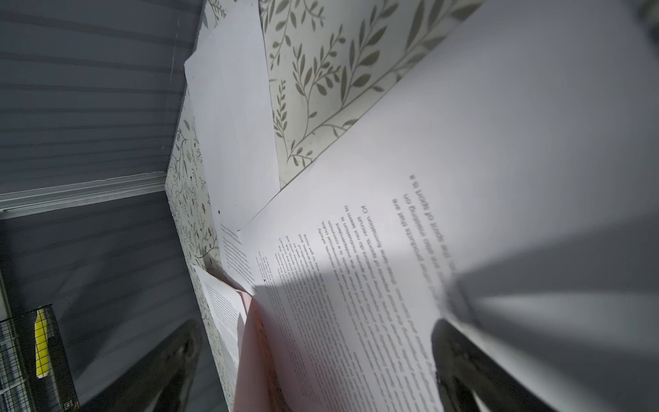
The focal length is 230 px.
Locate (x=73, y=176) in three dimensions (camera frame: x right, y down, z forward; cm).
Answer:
(-59.9, -5.4, 56.6)

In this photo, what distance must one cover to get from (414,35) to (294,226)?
0.14 metres

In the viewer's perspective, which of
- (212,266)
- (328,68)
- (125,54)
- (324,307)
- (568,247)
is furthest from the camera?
(212,266)

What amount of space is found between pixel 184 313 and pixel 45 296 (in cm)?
31.6

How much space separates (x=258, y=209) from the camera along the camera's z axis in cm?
22.8

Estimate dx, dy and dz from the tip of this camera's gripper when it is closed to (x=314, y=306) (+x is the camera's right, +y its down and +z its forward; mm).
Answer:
(-2, 30, 92)

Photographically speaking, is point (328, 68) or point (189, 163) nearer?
point (328, 68)

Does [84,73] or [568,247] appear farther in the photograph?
[84,73]

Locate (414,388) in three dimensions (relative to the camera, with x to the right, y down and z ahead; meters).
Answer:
(0.052, 0.096, 0.126)

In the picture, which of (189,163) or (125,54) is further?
(189,163)

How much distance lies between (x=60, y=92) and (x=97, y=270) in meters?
0.50

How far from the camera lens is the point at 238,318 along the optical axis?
35.6cm

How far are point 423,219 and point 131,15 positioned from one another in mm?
358

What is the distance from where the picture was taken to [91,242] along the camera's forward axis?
63.1 cm

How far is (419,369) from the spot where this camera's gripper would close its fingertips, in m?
0.07

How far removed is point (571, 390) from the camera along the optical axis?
0.247 feet

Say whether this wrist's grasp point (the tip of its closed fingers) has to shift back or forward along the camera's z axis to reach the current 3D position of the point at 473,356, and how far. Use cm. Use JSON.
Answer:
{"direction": "back", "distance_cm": 2.1}

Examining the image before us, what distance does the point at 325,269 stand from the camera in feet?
0.54

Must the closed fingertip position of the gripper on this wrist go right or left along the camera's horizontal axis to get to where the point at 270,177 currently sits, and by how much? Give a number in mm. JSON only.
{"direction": "left", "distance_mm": 40}

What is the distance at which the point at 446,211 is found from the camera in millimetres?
93

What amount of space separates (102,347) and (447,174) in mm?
881

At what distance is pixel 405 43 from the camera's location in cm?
9.1

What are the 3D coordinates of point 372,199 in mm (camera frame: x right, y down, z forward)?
(28, 0, 120)

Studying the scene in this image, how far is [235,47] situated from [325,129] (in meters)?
0.12

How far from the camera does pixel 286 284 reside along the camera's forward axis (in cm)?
21.7

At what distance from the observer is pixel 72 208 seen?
620 mm

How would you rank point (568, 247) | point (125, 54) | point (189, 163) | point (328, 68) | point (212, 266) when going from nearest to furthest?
point (568, 247) < point (328, 68) < point (125, 54) < point (189, 163) < point (212, 266)
